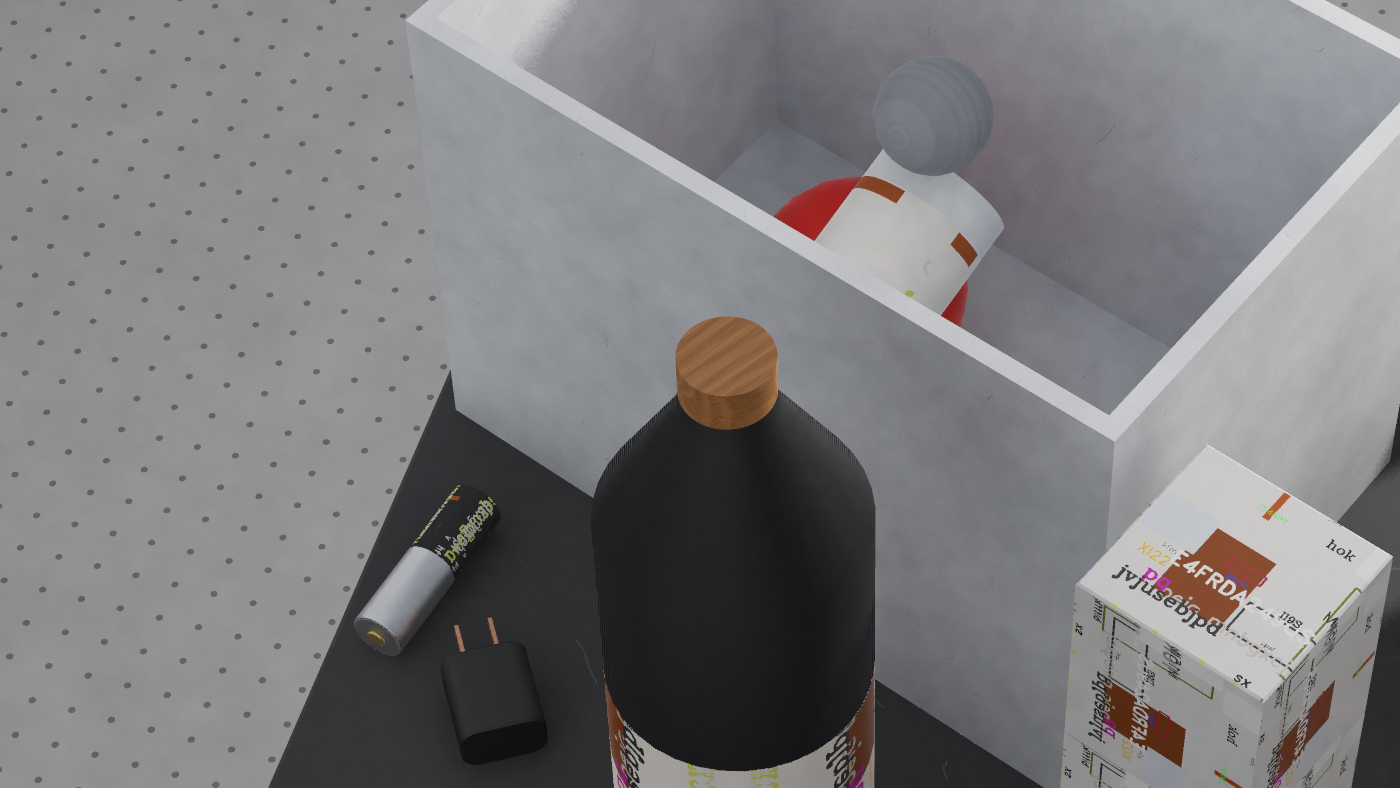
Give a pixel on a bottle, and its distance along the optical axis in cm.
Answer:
(736, 584), 119.3 cm

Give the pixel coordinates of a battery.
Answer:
[427,570]

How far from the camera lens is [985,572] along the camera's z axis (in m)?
1.362

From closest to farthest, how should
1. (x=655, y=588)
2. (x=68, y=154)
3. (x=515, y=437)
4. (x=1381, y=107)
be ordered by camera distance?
1. (x=655, y=588)
2. (x=1381, y=107)
3. (x=515, y=437)
4. (x=68, y=154)

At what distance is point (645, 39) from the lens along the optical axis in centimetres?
150.8

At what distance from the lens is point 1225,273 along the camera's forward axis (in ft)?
4.916

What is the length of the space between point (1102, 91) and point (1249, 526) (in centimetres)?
28.1

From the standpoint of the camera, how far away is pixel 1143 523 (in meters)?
1.242

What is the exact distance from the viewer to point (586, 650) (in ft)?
4.851

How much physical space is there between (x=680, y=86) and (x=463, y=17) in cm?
17.5

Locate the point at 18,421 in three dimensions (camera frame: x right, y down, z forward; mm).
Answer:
(-447, 18, 2611)

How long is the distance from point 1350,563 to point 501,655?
0.354 metres

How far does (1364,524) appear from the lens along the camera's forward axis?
1.503m

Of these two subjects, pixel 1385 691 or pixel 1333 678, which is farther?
pixel 1385 691

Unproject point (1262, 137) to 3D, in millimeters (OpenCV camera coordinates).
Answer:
(202, -92, 1429)

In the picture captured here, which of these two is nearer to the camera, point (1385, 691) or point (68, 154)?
point (1385, 691)

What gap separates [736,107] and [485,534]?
0.712 ft

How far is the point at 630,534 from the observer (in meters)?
1.204

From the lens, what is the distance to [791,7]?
157.3 cm
